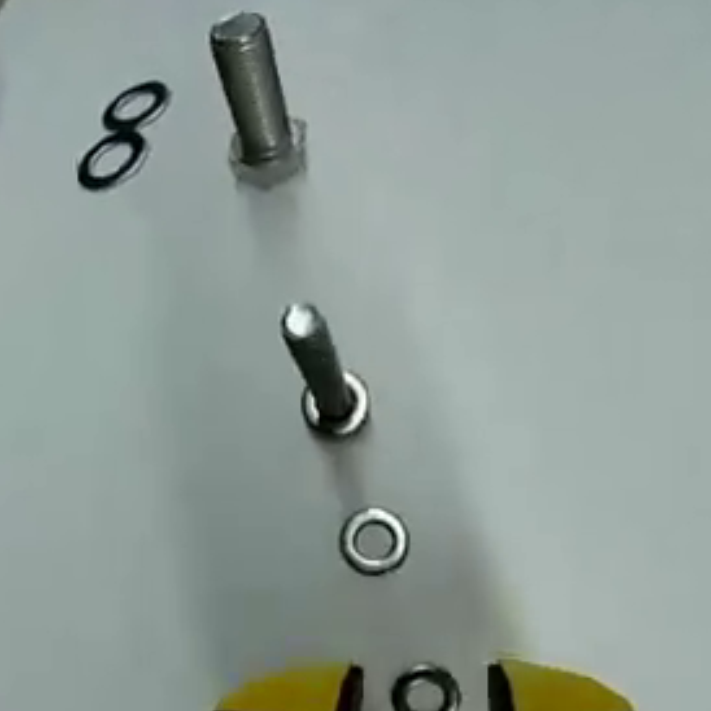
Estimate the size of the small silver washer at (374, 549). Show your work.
Actual size ≈ 1.9 cm
Endpoints: (374, 507), (374, 574)
Size in pixels = 574 - 507 = 67 px
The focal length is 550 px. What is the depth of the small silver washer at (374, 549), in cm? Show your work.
Distance = focal length · actual size / size in pixels = 550 · 1.9 / 67 = 15.6 cm
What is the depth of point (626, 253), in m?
0.179
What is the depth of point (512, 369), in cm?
16.7
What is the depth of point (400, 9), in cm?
22.7
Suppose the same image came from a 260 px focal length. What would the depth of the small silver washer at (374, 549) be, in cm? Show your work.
Distance = focal length · actual size / size in pixels = 260 · 1.9 / 67 = 7.4 cm
